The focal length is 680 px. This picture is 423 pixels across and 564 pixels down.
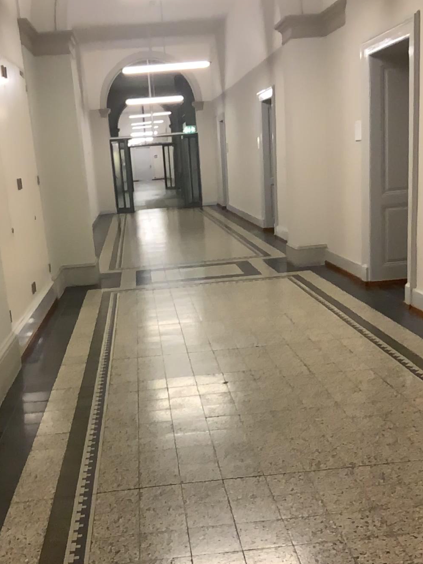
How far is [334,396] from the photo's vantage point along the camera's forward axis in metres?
4.16

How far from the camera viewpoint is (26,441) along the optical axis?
373 cm

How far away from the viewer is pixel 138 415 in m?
4.01

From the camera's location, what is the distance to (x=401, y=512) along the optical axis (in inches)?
110

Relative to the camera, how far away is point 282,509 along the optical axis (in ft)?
9.48

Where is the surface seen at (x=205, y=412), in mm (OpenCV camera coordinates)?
(-32, 770, 3996)

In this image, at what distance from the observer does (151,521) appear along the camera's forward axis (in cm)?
284

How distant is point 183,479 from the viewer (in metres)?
3.19

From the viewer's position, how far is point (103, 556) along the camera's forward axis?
8.52 feet

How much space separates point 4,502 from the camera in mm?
3062
